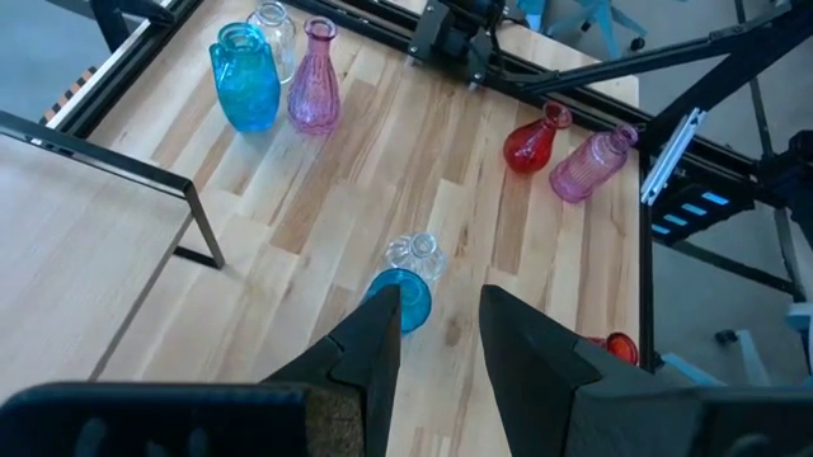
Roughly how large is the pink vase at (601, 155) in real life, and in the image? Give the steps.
True span ≈ 12.9 cm
Opposite edges: (558, 193), (633, 128)
Span in pixels = sqrt((633 - 558)^2 + (193 - 128)^2) = 99 px
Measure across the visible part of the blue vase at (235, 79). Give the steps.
True span ≈ 6.5 cm
Opposite edges: (215, 84), (274, 70)
Span in pixels = sqrt((274 - 215)^2 + (84 - 70)^2) = 61 px
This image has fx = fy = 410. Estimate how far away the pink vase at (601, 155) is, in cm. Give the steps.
Distance = focal length * true span / span in pixels = 410 * 12.9 / 99 = 53.4 cm
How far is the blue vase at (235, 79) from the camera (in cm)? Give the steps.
Distance = focal length * true span / span in pixels = 410 * 6.5 / 61 = 43.7 cm
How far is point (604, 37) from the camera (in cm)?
212.3
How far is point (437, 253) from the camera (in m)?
0.450
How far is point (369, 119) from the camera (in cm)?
58.2
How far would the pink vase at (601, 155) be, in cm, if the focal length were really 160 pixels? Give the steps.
Distance = focal length * true span / span in pixels = 160 * 12.9 / 99 = 20.8 cm
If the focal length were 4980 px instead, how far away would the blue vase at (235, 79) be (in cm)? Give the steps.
Distance = focal length * true span / span in pixels = 4980 * 6.5 / 61 = 530.7 cm
